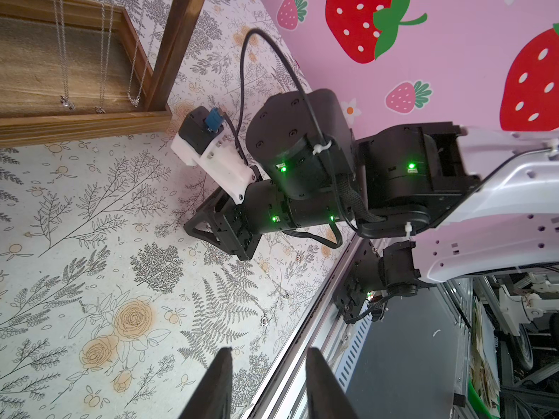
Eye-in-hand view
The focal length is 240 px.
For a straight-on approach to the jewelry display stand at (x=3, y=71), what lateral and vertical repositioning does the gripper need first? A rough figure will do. Move 291 mm to the left and 107 mm up to align with the jewelry display stand at (x=3, y=71).
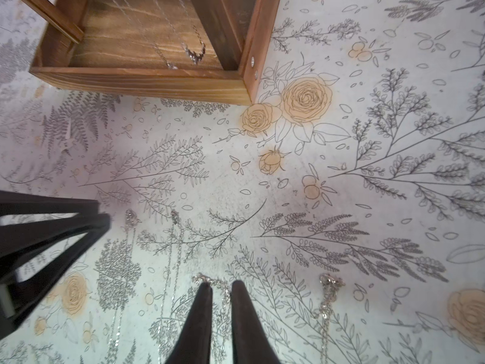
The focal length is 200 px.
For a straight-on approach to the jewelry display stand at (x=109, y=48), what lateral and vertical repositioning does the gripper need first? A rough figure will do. Move 138 mm to the left and 111 mm up to align with the jewelry display stand at (x=109, y=48).
